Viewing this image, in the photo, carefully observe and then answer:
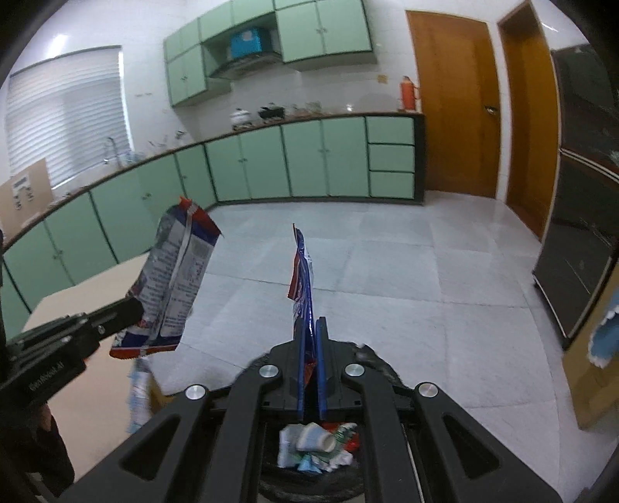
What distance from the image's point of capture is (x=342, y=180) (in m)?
2.002

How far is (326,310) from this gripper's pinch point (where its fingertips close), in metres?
0.892

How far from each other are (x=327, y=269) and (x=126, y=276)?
97.9 cm

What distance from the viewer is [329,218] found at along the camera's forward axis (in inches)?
72.26

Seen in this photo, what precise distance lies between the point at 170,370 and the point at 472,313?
1.308 m

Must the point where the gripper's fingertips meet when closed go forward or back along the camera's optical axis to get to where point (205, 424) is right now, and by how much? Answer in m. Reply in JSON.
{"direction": "back", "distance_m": 0.071}

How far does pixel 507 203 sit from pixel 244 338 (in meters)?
2.745

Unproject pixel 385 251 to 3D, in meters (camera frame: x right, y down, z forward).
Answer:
(0.439, -0.071, 1.341)

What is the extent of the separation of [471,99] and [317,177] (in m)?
1.885

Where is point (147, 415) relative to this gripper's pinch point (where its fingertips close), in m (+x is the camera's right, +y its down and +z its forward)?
(-0.171, 0.122, 0.036)

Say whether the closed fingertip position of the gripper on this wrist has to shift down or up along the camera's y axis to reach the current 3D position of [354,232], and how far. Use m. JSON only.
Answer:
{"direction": "up", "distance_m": 0.247}

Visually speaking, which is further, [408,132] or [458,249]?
[408,132]

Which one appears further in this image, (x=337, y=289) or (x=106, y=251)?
(x=106, y=251)

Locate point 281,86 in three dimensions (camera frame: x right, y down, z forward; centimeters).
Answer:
(-32.2, -197.9, 211.0)

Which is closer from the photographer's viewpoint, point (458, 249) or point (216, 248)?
point (458, 249)

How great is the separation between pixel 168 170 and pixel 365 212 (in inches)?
72.50

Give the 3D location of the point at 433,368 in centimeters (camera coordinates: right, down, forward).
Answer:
(42.5, 36.2, 68.1)

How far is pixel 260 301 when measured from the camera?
1104 mm

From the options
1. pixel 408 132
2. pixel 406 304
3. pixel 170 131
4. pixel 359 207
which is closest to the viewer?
pixel 406 304

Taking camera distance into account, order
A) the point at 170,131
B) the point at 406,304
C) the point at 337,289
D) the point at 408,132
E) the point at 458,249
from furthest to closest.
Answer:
the point at 170,131 → the point at 408,132 → the point at 458,249 → the point at 337,289 → the point at 406,304

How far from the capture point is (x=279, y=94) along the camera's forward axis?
217.2cm

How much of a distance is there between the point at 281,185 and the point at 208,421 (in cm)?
231.9

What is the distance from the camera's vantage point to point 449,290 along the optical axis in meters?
0.990

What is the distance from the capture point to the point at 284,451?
1.295 ft

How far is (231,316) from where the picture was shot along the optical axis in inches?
40.71

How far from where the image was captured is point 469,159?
1.943 metres

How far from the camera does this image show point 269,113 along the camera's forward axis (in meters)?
2.007
